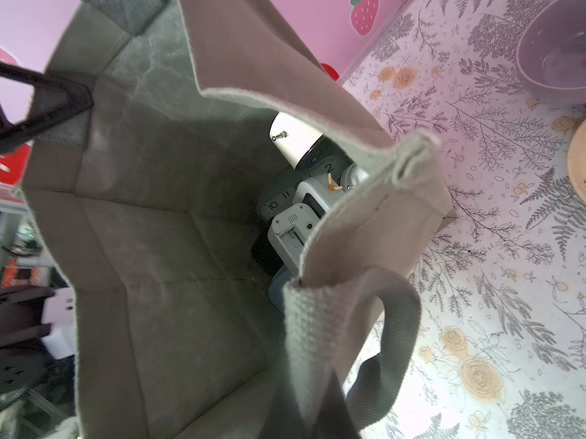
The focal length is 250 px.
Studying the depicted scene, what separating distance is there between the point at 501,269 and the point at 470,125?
0.621 feet

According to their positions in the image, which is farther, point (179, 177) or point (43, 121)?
point (179, 177)

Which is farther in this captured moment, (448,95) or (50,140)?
(448,95)

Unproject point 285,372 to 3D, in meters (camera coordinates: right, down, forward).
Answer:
(-0.002, 0.041, 0.072)

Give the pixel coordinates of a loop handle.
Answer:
(342, 304)

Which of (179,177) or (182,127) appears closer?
(182,127)

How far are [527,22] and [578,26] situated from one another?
84mm

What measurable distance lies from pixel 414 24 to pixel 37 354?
68.4cm

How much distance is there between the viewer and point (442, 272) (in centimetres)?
32.2

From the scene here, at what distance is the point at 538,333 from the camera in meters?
0.250

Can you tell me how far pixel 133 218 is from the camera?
22.9 cm

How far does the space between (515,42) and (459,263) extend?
29.5 centimetres

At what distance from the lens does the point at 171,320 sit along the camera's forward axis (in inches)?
8.11

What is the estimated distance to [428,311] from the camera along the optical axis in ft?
1.065

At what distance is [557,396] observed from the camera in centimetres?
23.3

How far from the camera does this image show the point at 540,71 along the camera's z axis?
26.6 cm

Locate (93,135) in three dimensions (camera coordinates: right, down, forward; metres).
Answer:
(-0.142, -0.056, 0.186)

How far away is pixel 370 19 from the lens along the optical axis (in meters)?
0.511
